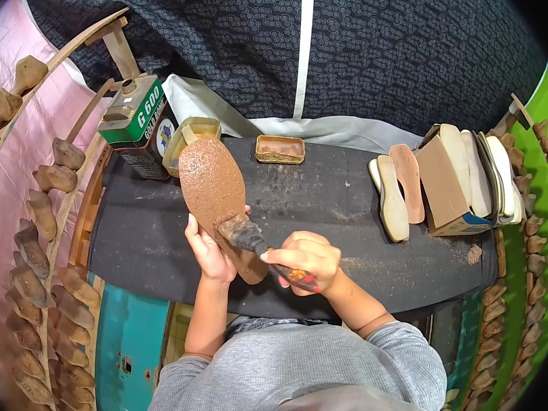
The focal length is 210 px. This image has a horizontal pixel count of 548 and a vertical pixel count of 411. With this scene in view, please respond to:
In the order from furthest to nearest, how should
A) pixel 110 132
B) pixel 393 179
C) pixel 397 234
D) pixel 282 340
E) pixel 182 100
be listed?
pixel 182 100 → pixel 393 179 → pixel 397 234 → pixel 110 132 → pixel 282 340

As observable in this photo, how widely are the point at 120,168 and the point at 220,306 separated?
0.54 m

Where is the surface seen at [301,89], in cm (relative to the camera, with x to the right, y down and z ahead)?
(8.7, -35.0, 56.7)

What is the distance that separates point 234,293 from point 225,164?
0.29 meters

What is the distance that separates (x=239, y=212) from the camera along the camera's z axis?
299 mm

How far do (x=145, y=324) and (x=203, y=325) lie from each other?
1.691 ft

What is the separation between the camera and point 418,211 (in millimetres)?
520

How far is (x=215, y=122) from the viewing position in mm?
538

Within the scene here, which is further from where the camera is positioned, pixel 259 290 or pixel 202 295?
pixel 259 290

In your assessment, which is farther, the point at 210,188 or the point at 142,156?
the point at 142,156

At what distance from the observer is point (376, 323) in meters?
0.31

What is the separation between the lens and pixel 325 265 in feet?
0.69

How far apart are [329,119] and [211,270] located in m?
0.68

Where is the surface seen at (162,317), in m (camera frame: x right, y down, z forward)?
(-0.394, 0.406, 0.606)

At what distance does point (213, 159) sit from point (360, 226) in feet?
1.32

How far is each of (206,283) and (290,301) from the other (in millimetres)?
223

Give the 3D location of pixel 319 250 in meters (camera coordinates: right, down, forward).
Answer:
(0.048, 0.047, 0.217)

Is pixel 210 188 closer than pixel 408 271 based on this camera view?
Yes

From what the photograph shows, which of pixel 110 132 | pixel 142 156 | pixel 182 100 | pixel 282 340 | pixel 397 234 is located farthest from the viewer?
pixel 182 100

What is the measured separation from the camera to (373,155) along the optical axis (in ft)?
1.98

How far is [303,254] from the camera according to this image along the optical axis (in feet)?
0.67

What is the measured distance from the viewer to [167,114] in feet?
1.52

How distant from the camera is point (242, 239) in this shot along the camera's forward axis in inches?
9.46
